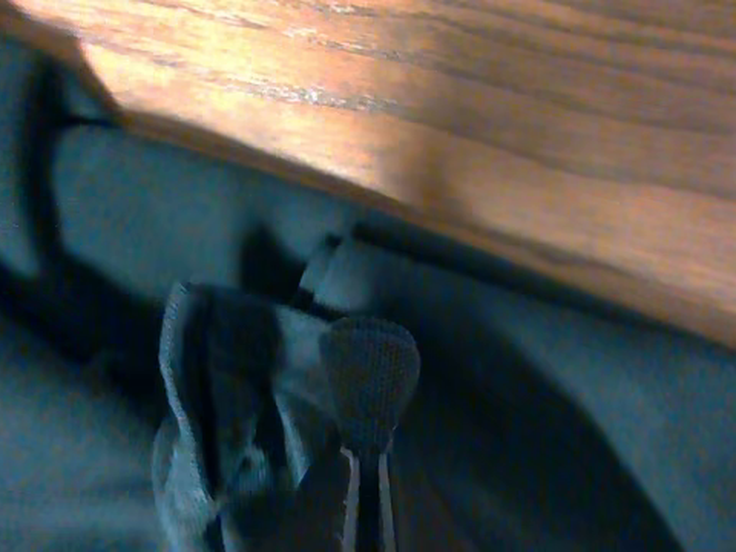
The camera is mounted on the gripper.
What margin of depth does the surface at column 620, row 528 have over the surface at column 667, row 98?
0.020 m
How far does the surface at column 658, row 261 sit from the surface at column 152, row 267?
0.147 m
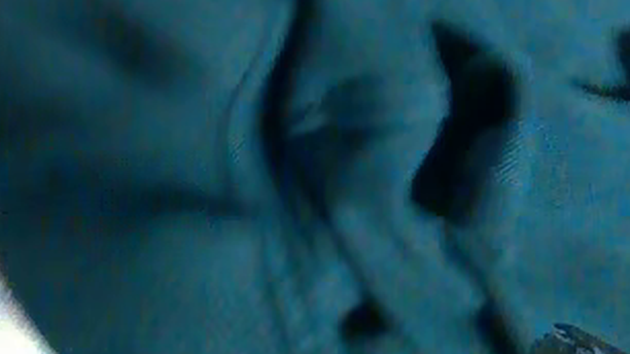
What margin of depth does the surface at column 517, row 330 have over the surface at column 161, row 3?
0.032 m
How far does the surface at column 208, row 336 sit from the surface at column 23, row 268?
0.042 m
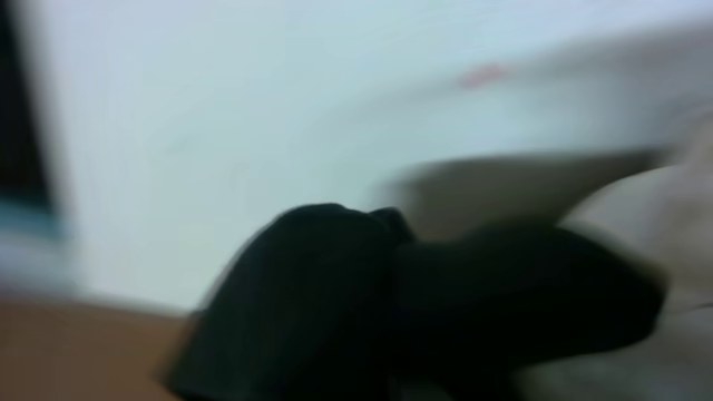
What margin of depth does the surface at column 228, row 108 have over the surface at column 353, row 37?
0.028 m
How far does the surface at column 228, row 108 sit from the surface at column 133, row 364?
0.274 m
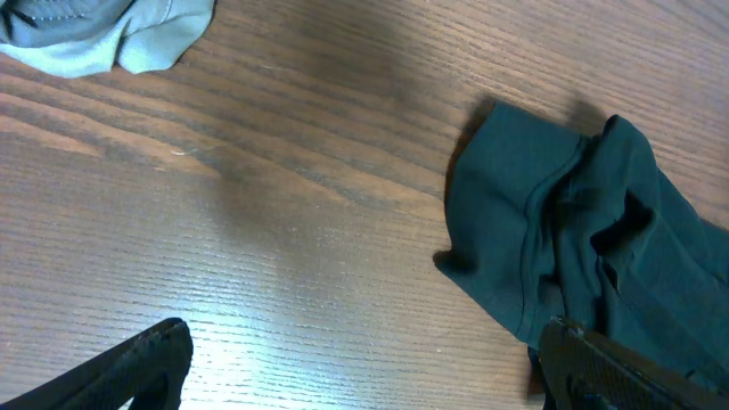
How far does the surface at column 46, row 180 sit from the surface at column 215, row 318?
0.111 m
